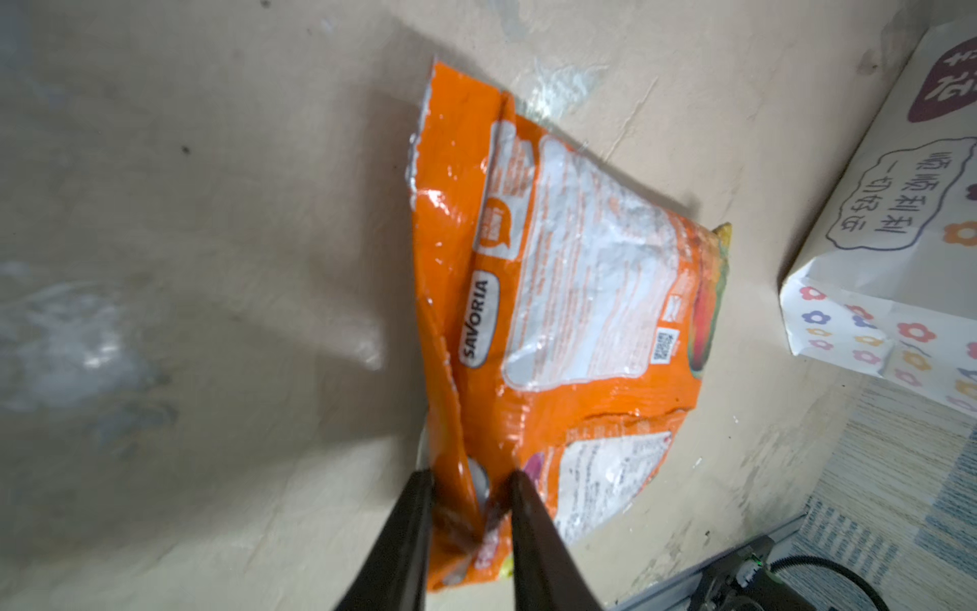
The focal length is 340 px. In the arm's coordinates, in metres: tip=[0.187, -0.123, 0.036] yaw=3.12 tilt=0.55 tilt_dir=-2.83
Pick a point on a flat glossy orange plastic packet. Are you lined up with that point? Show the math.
Flat glossy orange plastic packet: at (576, 275)
Spot straight below the gripper: (466, 492)
Gap right in the picture ≈ 0.031 m
Gap up in the picture ≈ 0.055 m
Picture right, in the arm's axes = (cos(yaw), sin(yaw)) = (cos(3.12), sin(3.12)) = (-1.000, 0.022)
Picture up, in the arm's axes = (-sin(yaw), cos(yaw)) = (-0.022, -1.000)
Move = gap right * picture right + gap up * picture up = 0.031 * (-1.000, 0.022) + 0.055 * (-0.022, -1.000) = (-0.032, -0.054) m
New position = tip + move = (0.187, -0.123) + (-0.032, -0.054) = (0.155, -0.177) m
Length of the move = sqrt((-0.032)^2 + (-0.054)^2) = 0.063 m
Lined up (within 0.02 m)? 0.063 >= 0.02, so no
